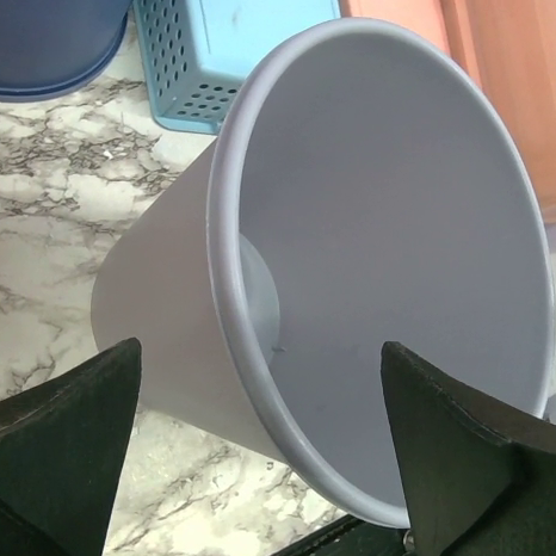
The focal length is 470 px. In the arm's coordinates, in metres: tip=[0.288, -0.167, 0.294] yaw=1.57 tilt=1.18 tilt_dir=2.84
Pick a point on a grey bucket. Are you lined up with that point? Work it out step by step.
Grey bucket: pixel (366, 170)
Where the gripper would land, going straight down: (238, 354)
Offset right in the image: about 0.145 m
Offset up in the image: about 0.141 m
Image right, in the arm's axes = (cos(yaw), sin(yaw)) = (cos(1.57), sin(1.57)) = (0.001, 1.000)
Image up, in the arm's axes = (-sin(yaw), cos(yaw)) = (-1.000, 0.001)
Move = offset right * image right + offset up * image up = 0.145 * (0.001, 1.000) + 0.141 * (-1.000, 0.001) = (-0.141, 0.145) m
Goal = tip + move = (0.288, -0.167) + (-0.141, 0.145) = (0.147, -0.022) m
Length of the move = sqrt((-0.141)^2 + 0.145^2) = 0.202 m
Lined up (within 0.02 m)? 0.202 >= 0.02, so no
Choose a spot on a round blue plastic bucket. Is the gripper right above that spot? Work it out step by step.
Round blue plastic bucket: pixel (17, 50)
Where the gripper would land, going straight down: (238, 354)
Offset right in the image: about -0.065 m
Offset up in the image: about 0.231 m
Image right, in the arm's axes = (cos(yaw), sin(yaw)) = (cos(1.57), sin(1.57)) = (0.001, 1.000)
Image up, in the arm's axes = (-sin(yaw), cos(yaw)) = (-1.000, 0.001)
Move = offset right * image right + offset up * image up = -0.065 * (0.001, 1.000) + 0.231 * (-1.000, 0.001) = (-0.231, -0.065) m
Goal = tip + move = (0.288, -0.167) + (-0.231, -0.065) = (0.057, -0.232) m
Length of the move = sqrt((-0.231)^2 + (-0.065)^2) = 0.240 m
Lined up (within 0.02 m)? 0.240 >= 0.02, so no
